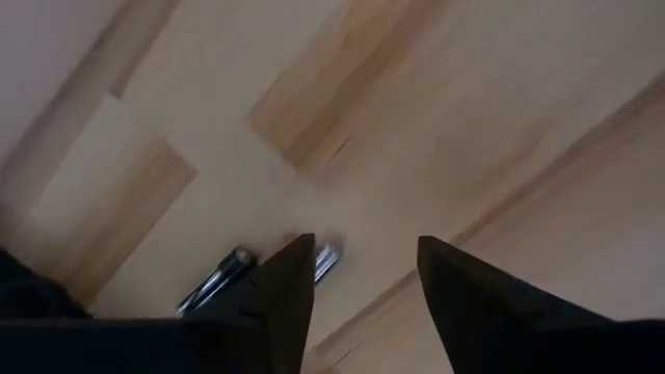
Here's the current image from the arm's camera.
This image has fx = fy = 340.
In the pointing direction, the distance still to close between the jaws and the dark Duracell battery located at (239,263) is 1.3 in.
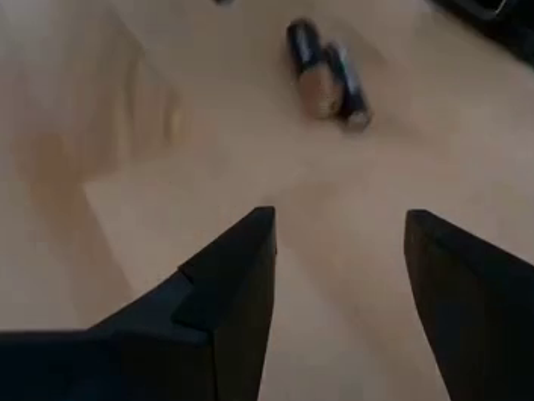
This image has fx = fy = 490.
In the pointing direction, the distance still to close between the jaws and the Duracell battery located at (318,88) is 3.5 in.
